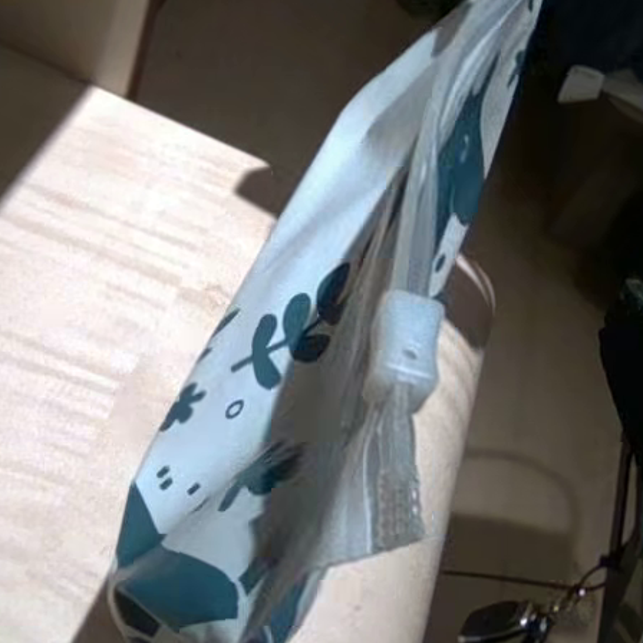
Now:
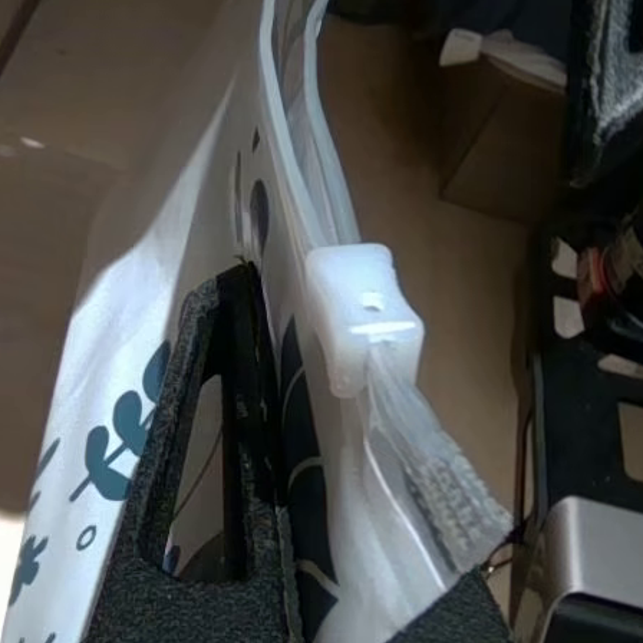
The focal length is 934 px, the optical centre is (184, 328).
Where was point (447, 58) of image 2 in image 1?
[566, 95]
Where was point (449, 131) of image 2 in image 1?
[559, 168]
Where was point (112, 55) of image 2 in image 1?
[227, 65]
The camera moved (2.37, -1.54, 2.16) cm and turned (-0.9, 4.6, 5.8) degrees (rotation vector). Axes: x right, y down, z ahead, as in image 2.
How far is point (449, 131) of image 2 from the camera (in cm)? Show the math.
Same point in image 1: (559, 168)
Lens distortion: small
Without the rotation = (559, 168) rotated by (0.9, -4.6, -5.8) degrees = (457, 125)
Disparity in x = 457 − 449 = 8 px, too small to triangulate
Depth by eye ≈ 171.5 cm
